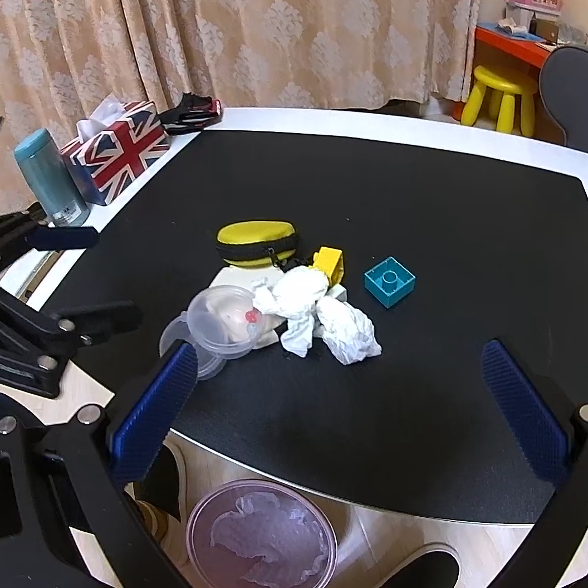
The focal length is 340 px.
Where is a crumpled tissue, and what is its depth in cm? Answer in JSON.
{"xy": [348, 333], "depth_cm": 24.6}
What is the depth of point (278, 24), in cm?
96.6
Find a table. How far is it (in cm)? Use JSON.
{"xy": [448, 176], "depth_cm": 42.5}
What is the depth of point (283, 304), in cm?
25.5
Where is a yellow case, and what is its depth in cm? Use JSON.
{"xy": [256, 241], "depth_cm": 28.8}
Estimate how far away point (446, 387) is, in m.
0.239
